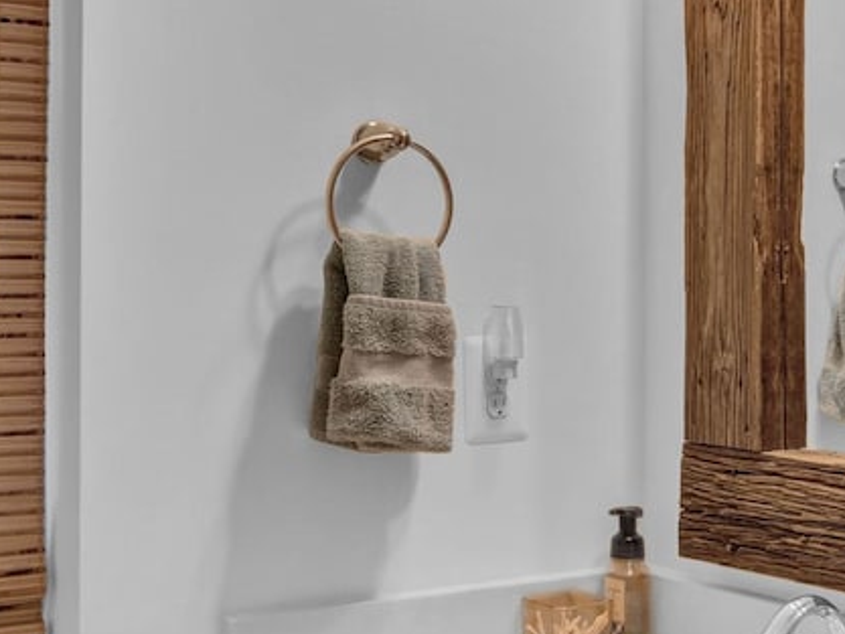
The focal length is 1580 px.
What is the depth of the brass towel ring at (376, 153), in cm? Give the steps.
Opposite edges: (324, 197), (455, 197)
True size ≈ 15.6 cm
Size in pixels = 455 - 324 = 131 px
Depth = focal length * true size / size in pixels = 1580 * 15.6 / 131 = 188.2 cm
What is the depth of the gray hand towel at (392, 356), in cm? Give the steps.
Opposite edges: (398, 236), (378, 453)
True size ≈ 24.5 cm
Size in pixels = sqrt((398 - 378)^2 + (453 - 236)^2) = 218 px
Depth = focal length * true size / size in pixels = 1580 * 24.5 / 218 = 177.6 cm
